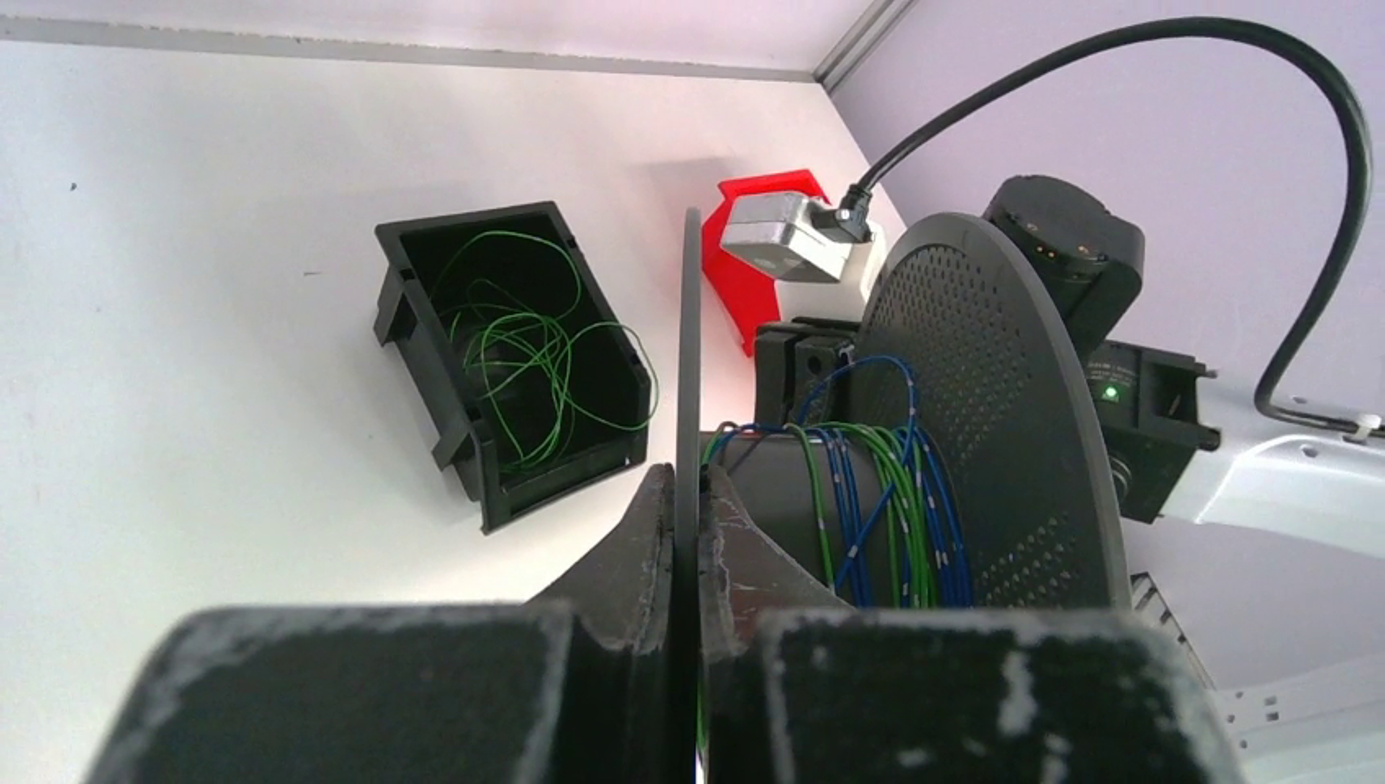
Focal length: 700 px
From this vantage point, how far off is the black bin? About 48.0 centimetres.
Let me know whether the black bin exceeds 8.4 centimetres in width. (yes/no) Yes.
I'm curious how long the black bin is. About 18.2 centimetres.
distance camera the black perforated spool About 16.0 centimetres.
